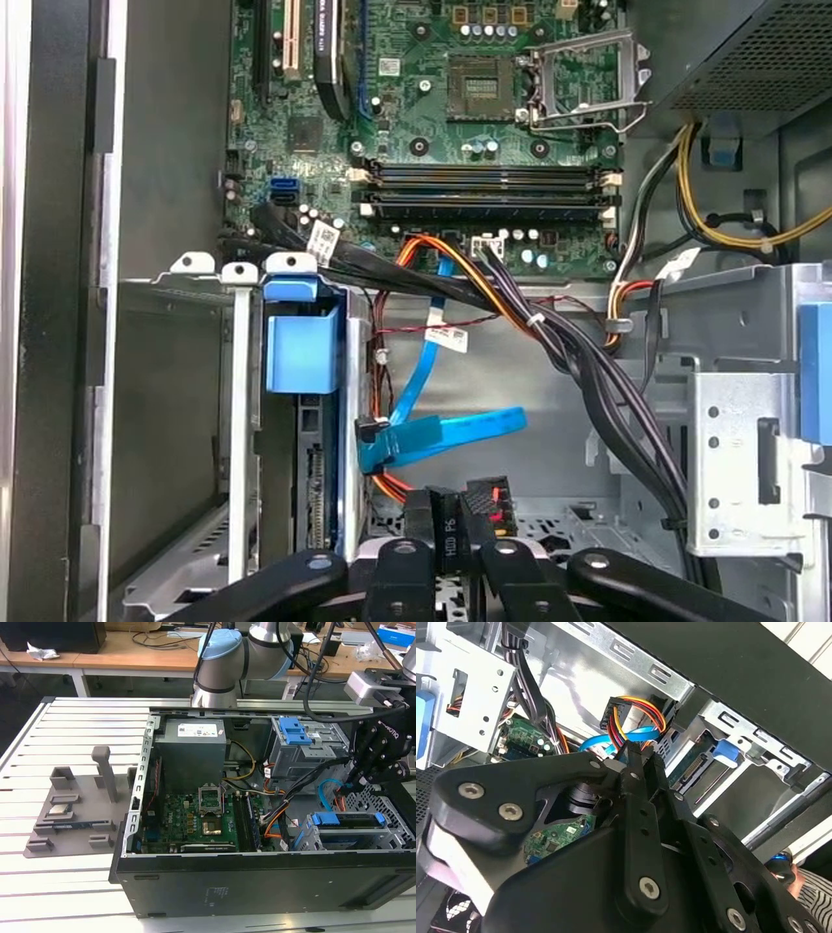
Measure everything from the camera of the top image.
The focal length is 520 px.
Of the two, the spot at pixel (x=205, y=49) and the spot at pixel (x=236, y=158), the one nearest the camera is the spot at pixel (x=205, y=49).
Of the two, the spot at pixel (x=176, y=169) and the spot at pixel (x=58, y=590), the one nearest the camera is the spot at pixel (x=58, y=590).
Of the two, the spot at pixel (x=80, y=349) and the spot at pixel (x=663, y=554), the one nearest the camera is the spot at pixel (x=80, y=349).
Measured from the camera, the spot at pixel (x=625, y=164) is 329 mm away.
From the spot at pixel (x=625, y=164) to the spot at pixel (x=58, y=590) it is 351 mm.
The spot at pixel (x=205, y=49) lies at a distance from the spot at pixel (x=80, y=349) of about 189 mm.
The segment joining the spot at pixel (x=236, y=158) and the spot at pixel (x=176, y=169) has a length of 84 mm.
